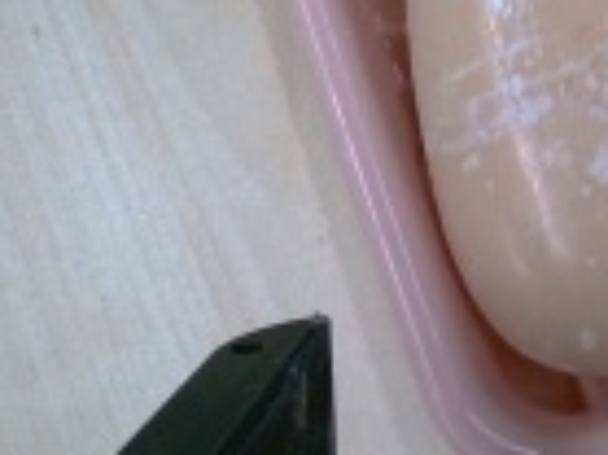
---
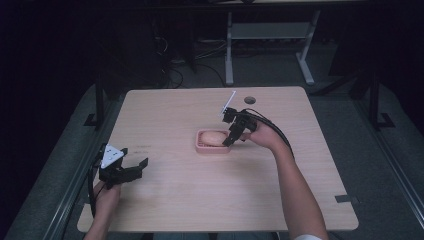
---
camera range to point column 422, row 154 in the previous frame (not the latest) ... 5 inches
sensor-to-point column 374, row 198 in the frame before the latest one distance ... 5 inches
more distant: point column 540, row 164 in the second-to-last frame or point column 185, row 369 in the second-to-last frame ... point column 185, row 369 in the second-to-last frame
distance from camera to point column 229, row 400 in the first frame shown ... 3 inches
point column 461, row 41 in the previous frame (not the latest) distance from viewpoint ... 5 inches
